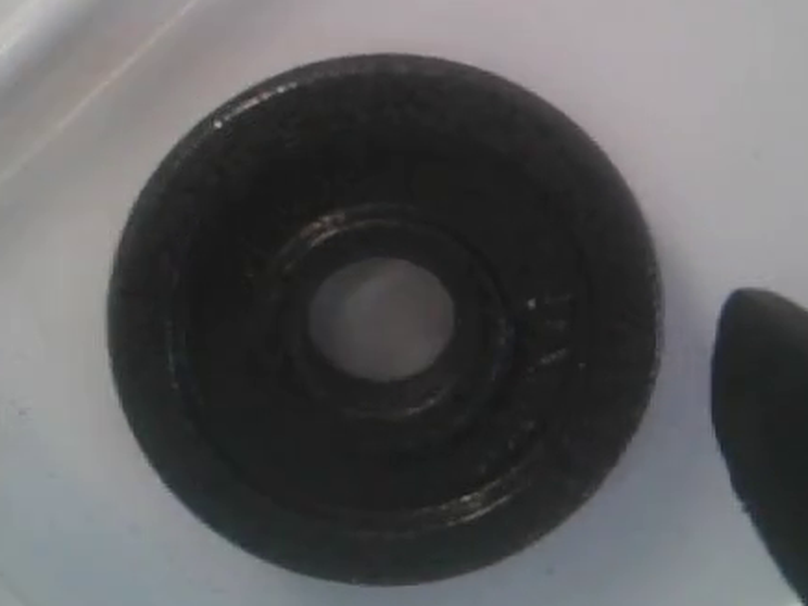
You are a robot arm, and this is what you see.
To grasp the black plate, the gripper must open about 8.9 centimeters.
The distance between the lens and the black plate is 15.0 centimeters.
